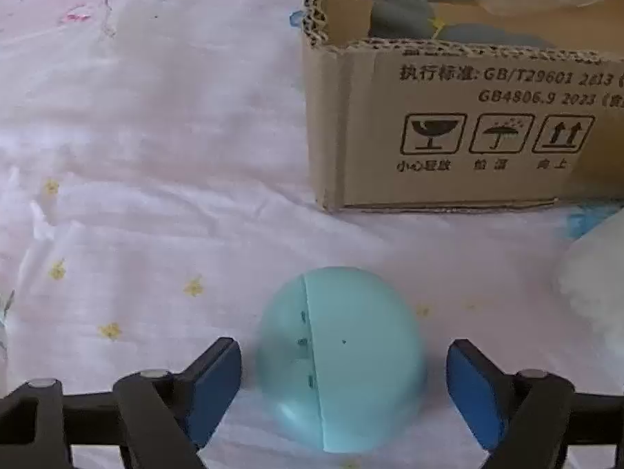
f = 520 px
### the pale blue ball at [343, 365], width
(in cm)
Somewhere near 4.7cm.

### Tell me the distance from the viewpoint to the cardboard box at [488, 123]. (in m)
It's 0.158m away.

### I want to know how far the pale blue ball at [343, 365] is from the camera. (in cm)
I'd estimate 13.2cm.

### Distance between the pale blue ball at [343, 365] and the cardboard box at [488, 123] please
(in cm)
About 8.7cm apart.

